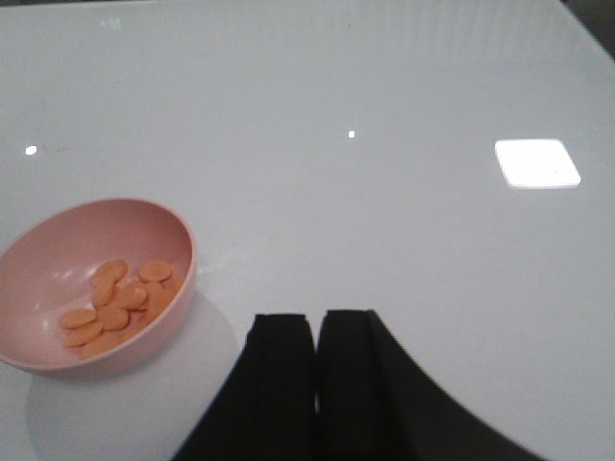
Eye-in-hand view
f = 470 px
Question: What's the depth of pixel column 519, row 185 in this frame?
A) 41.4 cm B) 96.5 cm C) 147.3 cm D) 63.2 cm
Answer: A) 41.4 cm

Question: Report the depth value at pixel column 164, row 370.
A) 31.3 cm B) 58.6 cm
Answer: A) 31.3 cm

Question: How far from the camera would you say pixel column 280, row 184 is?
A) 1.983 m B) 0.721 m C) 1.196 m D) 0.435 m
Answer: D) 0.435 m

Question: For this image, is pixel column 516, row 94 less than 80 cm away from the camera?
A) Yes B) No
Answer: A) Yes

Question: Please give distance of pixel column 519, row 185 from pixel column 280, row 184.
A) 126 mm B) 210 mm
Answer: B) 210 mm

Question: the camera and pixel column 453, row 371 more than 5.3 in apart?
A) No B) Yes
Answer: B) Yes

